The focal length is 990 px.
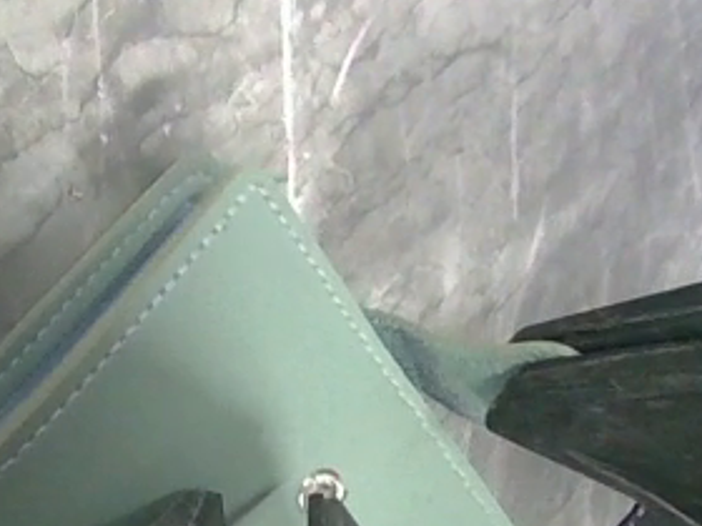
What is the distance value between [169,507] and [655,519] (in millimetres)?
235

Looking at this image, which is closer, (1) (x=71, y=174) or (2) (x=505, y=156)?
(1) (x=71, y=174)

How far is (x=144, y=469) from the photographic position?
0.449 feet

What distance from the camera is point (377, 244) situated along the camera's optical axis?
21.0 centimetres

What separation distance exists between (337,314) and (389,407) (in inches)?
0.82

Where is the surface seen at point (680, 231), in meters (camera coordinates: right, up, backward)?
(0.104, 0.009, -0.321)

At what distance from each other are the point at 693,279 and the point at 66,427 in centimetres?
25.4

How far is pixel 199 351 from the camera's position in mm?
142

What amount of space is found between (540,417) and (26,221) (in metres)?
0.086

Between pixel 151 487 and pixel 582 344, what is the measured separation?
0.073m

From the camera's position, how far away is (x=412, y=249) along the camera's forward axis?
21.9cm

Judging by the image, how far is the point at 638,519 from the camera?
12.59 inches

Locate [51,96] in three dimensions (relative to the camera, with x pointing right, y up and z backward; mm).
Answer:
(-45, 25, -150)

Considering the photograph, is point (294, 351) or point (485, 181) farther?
point (485, 181)

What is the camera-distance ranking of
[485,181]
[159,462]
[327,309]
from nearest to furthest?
[159,462]
[327,309]
[485,181]

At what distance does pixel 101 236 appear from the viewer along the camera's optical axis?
0.515ft

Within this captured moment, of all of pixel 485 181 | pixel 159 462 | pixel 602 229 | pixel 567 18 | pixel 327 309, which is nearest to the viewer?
pixel 159 462

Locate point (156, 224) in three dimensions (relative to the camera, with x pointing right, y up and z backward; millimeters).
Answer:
(-30, 6, -151)

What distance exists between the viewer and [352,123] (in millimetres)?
201

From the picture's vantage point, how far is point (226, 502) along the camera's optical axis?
149mm

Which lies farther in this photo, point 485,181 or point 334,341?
point 485,181

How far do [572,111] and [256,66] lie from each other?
0.111 meters

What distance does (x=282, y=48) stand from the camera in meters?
0.185
